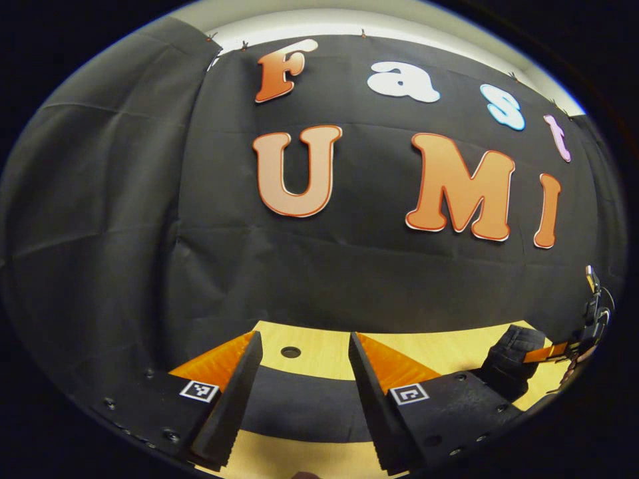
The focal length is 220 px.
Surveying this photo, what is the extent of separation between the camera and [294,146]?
0.669 meters

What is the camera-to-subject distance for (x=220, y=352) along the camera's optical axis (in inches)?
4.17

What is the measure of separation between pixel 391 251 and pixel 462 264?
0.252 metres

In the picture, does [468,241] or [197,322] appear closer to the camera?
[468,241]

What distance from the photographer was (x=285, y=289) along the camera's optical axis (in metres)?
0.764

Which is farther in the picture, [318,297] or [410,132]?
[318,297]

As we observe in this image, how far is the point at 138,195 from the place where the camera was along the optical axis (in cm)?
51.5

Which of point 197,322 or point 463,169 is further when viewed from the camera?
point 197,322

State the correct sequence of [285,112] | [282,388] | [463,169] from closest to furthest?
[282,388]
[463,169]
[285,112]

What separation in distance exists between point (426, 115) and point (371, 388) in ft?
2.514

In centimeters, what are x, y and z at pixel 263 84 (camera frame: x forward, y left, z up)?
(64.7, 22.4, 75.0)

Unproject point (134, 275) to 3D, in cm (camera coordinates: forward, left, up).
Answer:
(50.9, 62.6, -13.4)

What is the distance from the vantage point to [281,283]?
76.5 cm

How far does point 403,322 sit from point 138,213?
102.5 cm

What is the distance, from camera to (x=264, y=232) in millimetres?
775

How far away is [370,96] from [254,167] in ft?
1.743

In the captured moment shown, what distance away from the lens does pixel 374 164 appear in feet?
1.957

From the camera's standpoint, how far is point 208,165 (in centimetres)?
69.8

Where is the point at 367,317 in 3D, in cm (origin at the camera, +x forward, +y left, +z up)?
(69.6, -17.1, -31.0)

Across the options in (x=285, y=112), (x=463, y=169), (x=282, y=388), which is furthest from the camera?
(x=285, y=112)

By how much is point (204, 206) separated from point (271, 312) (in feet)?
1.790

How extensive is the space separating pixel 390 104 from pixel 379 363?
763 mm

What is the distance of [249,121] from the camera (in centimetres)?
71.0
